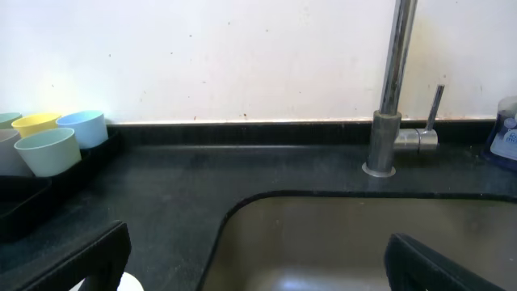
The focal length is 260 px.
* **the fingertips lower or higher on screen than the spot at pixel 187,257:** Higher.
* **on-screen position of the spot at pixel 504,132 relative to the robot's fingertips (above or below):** Above.
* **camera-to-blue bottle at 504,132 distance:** 37 cm.
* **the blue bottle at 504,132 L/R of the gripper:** Right.
